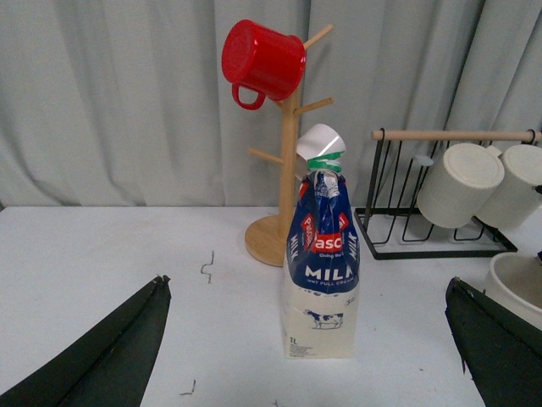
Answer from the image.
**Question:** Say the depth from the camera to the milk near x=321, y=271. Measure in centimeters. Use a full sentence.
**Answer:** The range from the camera to the milk near x=321, y=271 is 29.2 cm.

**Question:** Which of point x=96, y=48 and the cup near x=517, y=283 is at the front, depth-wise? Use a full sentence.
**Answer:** In the depth comparison of point x=96, y=48 and the cup near x=517, y=283, the closer one is the cup near x=517, y=283.

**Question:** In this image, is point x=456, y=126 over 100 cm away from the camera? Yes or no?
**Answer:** no

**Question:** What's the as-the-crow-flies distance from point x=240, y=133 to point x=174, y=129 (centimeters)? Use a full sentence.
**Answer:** A straight line from point x=240, y=133 to point x=174, y=129 would be 10.2 cm long.

